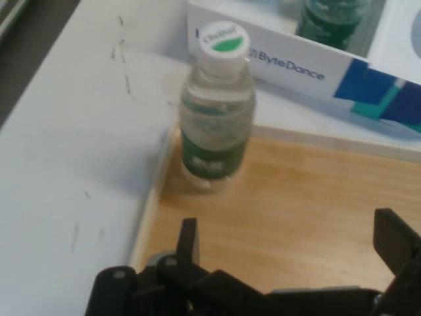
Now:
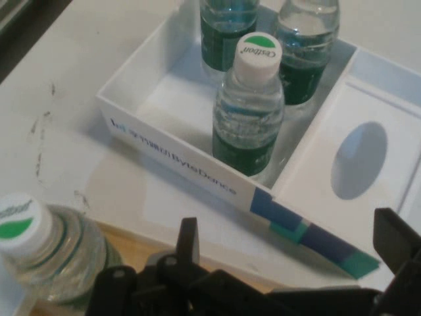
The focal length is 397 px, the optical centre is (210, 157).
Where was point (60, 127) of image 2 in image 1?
[138, 51]
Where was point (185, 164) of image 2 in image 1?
[272, 61]
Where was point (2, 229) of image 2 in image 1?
[220, 47]
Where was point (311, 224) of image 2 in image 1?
[406, 84]
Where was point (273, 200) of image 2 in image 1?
[368, 67]
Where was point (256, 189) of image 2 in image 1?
[352, 60]
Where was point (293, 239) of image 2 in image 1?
[374, 115]
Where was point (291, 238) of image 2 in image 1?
[373, 115]
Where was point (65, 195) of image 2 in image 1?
[161, 106]
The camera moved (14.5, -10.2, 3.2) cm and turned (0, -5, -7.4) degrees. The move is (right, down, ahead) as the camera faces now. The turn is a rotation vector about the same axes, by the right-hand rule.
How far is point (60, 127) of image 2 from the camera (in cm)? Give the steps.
In image 1: (138, 51)
Lens distortion: small
Corrected for the turn = (138, 51) rotated by (0, 5, 7.4) degrees = (187, 46)
Shift in x = 187 - 60 = 127 px
Pixels from centre = 187 - 210 = -23 px
Depth = (focal length × move right - pixels from centre × move ahead) / shift = (397 × 14.5 - (-23) × 3.2) / 127 = (5756.5 - (-73.6)) / 127 = 5830.1 / 127 = 45.9 cm
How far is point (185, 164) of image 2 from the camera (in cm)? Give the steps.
In image 1: (272, 61)
Lens distortion: small
Corrected for the turn = (272, 61) rotated by (0, 5, 7.4) degrees = (320, 70)
Shift in x = 320 - 185 = 135 px
Pixels from centre = 320 - 210 = 110 px
Depth = (focal length × move right - pixels from centre × move ahead) / shift = (397 × 14.5 - 110 × 3.2) / 135 = (5756.5 - 352) / 135 = 5404.5 / 135 = 40.0 cm
